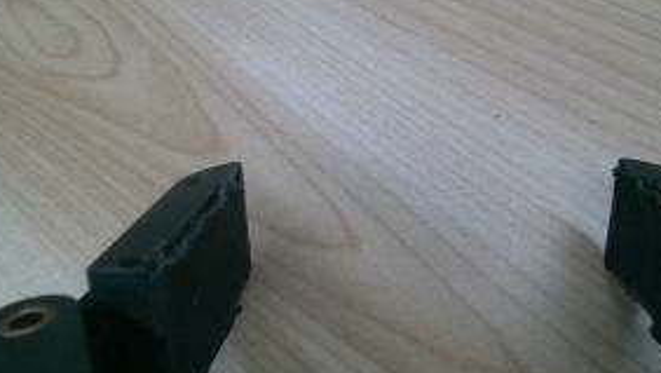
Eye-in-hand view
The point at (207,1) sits 14 cm from the camera.
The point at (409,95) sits 12 cm from the camera.
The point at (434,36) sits 13 cm from the camera.
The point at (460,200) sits 11 cm from the camera.
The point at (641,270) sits 8 cm from the camera.
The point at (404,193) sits 11 cm from the camera.
